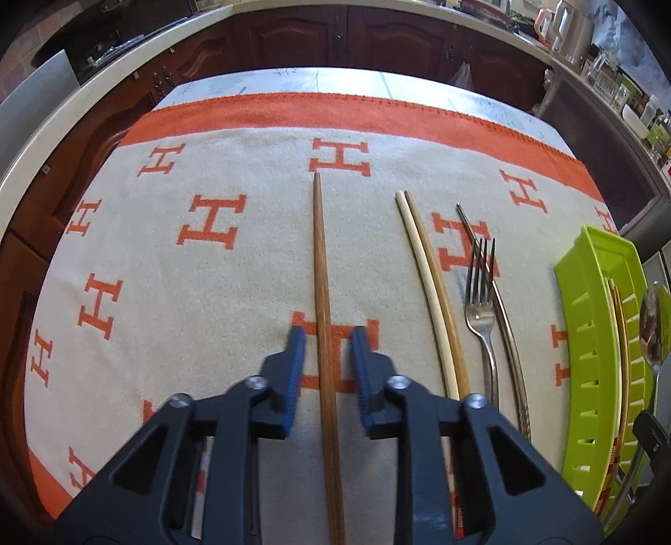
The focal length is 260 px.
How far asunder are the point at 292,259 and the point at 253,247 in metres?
0.026

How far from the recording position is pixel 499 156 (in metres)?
0.203

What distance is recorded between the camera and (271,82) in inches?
10.63

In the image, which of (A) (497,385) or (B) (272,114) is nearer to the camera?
(A) (497,385)

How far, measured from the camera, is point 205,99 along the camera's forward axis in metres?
0.246

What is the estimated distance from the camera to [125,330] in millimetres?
125

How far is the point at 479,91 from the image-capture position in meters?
0.634

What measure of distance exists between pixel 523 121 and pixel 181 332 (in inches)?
18.90

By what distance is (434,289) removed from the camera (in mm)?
137

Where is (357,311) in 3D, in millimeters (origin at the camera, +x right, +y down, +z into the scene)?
(15, 25, 135)

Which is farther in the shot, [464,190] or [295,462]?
[464,190]

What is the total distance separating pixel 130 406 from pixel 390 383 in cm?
15.1

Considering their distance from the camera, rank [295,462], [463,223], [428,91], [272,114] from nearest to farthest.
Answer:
[295,462], [463,223], [272,114], [428,91]

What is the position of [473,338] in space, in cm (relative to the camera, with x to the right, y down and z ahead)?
(8.3, 4.3, 12.7)

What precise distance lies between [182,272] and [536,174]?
333 mm

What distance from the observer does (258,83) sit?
0.271 meters

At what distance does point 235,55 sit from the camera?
585 millimetres
